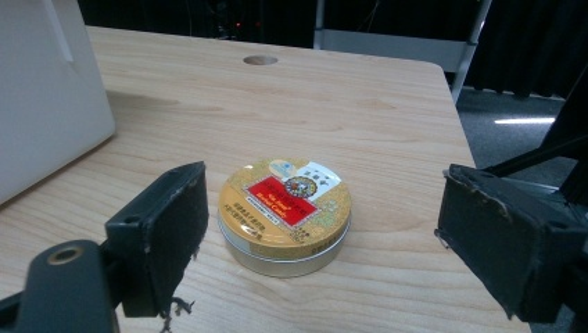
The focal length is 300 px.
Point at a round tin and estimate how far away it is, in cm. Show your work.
Position in the image: (284, 201)
Endpoints: (218, 217), (350, 217)
Size in the image = 350 - 218 = 132 px
Physical size ≈ 6.5 cm
Distance from the camera = focal length · physical size / size in the image = 300 · 6.5 / 132 = 14.8 cm
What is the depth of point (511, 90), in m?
1.855
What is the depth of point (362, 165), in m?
0.226
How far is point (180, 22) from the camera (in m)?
1.658
